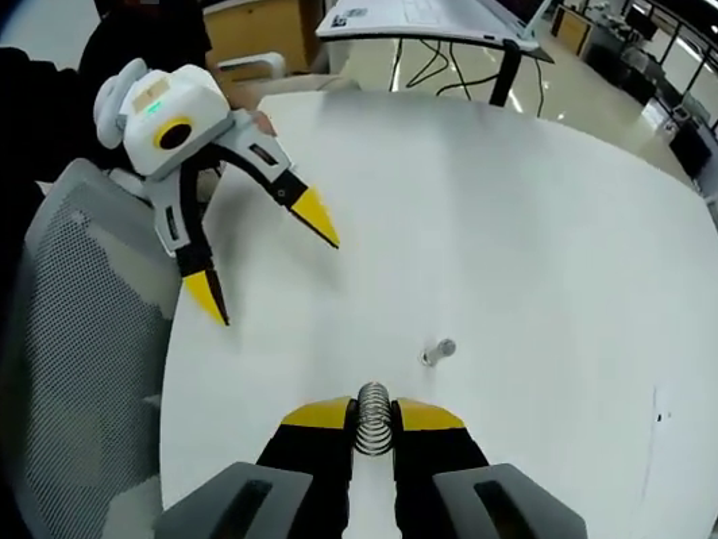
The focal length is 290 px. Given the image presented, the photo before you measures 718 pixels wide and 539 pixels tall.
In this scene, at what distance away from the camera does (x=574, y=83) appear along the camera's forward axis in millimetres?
1991

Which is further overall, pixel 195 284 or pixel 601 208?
pixel 601 208

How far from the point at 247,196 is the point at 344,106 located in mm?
198

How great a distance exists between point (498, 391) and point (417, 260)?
14.1 centimetres

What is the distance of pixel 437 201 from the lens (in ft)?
0.952

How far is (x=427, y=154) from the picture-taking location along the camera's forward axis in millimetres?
321

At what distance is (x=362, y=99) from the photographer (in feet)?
1.229

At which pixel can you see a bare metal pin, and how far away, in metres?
[437, 350], 0.180 metres

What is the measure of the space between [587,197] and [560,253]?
131 mm

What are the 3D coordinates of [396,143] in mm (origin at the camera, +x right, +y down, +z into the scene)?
(45, -156, 329)

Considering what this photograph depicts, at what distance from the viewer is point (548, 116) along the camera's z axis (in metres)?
1.613

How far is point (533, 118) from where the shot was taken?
367 millimetres

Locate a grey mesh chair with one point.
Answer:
(87,353)

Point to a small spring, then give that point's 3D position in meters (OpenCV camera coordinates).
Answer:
(375, 404), at (0.007, 0.058, 0.113)

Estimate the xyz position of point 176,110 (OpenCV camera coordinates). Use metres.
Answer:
(-0.103, -0.090, 0.118)

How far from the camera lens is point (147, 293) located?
0.767ft

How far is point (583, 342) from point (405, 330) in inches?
7.63

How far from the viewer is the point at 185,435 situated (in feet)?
0.643

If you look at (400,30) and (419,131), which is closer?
(400,30)
